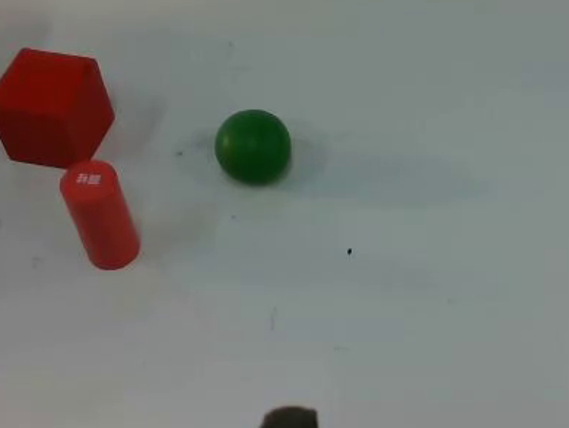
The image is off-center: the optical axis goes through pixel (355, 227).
**how far is the red cylinder from the camera along each axis (x right, y up, z backward)? give three numbers in inches.**
(-5.3, 0.8, -17.7)

**What is the camera-relative position of the green ball, in inches, with the axes x right, y up, z backward?**
(-2.3, 1.9, -19.8)

